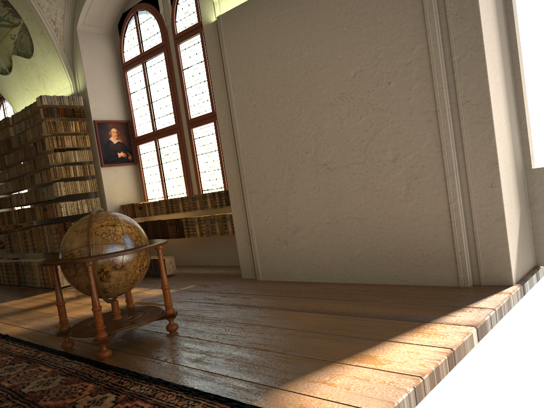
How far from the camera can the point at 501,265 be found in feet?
16.1

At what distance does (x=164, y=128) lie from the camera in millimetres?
9701

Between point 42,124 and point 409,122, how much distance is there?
7.53m

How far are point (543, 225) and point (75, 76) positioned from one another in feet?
30.5

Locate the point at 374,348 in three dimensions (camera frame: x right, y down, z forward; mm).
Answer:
(814, 1067, 3729)

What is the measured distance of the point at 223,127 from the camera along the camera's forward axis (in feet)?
24.1

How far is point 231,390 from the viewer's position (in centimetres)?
333

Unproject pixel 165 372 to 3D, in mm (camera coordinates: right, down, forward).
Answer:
(-876, 1309, 3872)

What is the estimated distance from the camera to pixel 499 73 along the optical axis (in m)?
5.01

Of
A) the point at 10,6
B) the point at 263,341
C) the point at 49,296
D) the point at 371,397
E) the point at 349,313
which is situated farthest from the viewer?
the point at 10,6

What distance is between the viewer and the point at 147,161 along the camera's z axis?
10.4 m

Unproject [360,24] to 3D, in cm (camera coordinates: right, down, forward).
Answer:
(103, -219, 547)

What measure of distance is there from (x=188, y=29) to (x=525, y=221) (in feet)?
21.8

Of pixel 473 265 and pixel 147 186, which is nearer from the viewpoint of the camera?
pixel 473 265

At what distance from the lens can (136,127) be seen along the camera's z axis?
10486 mm

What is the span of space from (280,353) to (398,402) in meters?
1.30

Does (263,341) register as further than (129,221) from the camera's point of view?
No

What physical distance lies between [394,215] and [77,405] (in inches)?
150

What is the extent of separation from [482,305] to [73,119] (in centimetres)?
915

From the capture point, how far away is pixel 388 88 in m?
5.35

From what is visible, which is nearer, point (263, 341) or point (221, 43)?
point (263, 341)

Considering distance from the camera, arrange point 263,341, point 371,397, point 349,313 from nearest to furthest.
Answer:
1. point 371,397
2. point 263,341
3. point 349,313

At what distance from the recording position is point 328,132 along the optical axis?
5.98m
